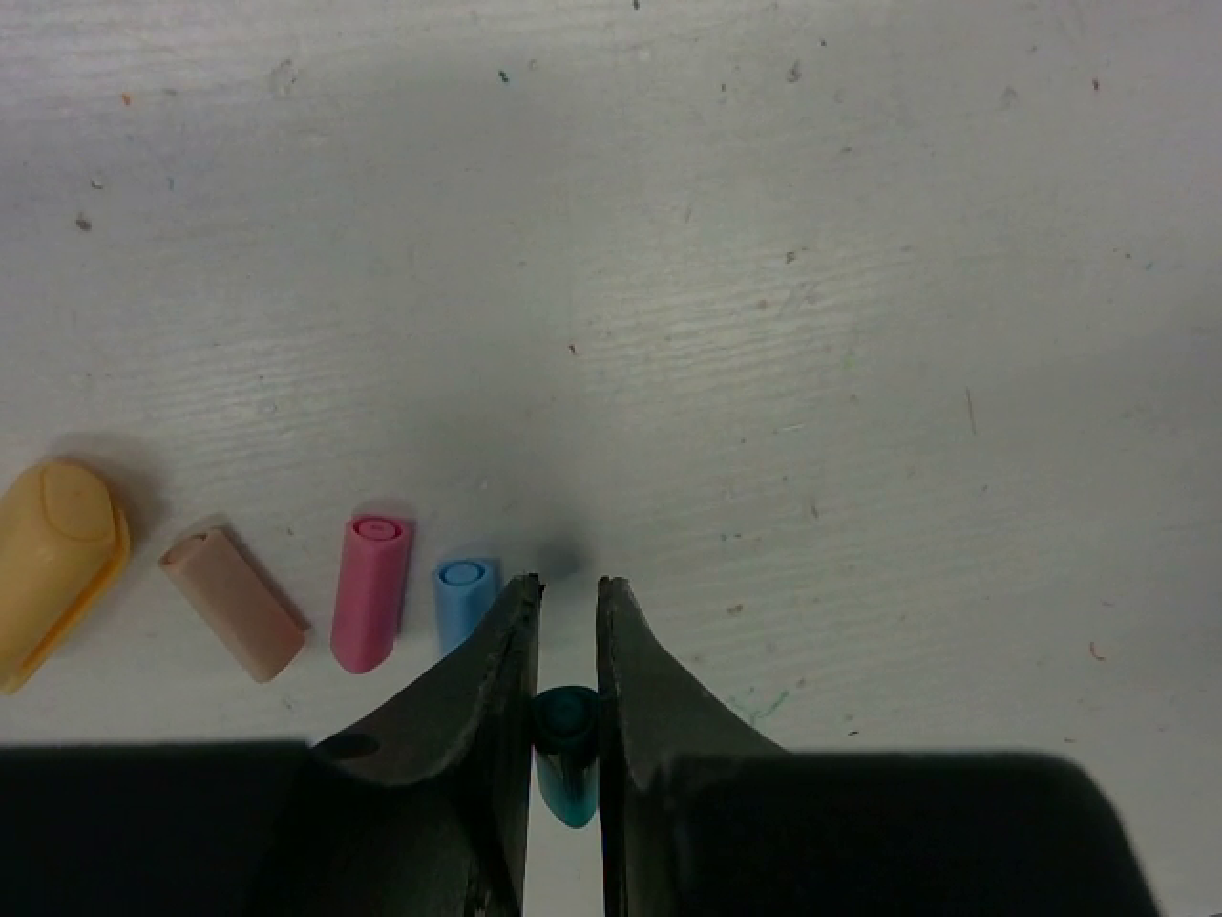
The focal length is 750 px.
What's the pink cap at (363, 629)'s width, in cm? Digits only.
1.2
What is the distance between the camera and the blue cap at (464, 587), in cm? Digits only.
15.1
